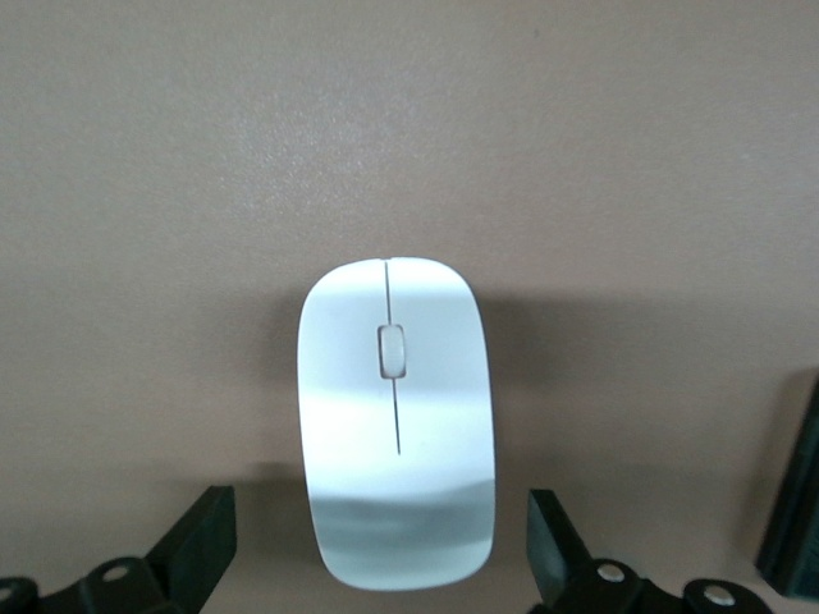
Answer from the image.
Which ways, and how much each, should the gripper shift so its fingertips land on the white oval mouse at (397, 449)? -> Approximately 0.5 cm to the right, 2.1 cm up and 0.9 cm back.
